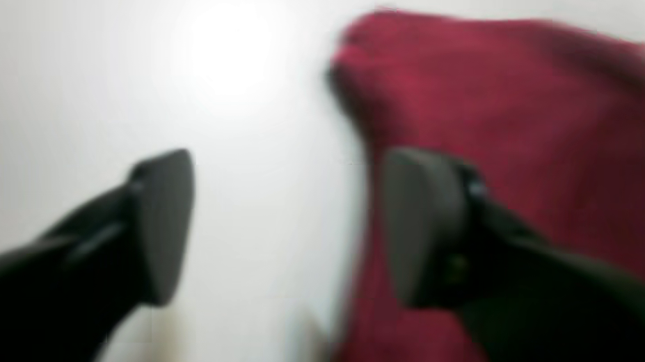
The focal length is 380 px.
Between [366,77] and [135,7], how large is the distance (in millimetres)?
124

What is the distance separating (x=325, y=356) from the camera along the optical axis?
17.7cm

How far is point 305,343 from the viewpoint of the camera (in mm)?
176

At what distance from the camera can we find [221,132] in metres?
0.18

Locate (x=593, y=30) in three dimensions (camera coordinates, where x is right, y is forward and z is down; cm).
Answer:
(19.2, 28.7, -10.6)

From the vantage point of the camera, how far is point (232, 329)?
0.17m

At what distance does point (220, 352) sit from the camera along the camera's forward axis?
0.16 meters

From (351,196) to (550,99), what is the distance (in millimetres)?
151

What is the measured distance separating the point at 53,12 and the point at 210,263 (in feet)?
0.47

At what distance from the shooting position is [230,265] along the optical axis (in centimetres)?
17.3

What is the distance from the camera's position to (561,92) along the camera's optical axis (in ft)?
0.83

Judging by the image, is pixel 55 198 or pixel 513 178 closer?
pixel 55 198

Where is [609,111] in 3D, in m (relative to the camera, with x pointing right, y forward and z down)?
(0.181, 0.255, -0.044)

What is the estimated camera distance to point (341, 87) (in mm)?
211

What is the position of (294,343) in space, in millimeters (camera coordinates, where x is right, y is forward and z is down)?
(-13, 174, 77)

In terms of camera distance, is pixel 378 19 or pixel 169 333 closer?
pixel 169 333

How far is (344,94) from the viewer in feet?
0.69

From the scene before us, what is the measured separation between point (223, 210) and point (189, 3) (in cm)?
11.0

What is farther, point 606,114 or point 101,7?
point 606,114

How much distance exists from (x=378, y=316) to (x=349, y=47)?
0.478ft

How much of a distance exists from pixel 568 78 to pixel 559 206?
86 mm
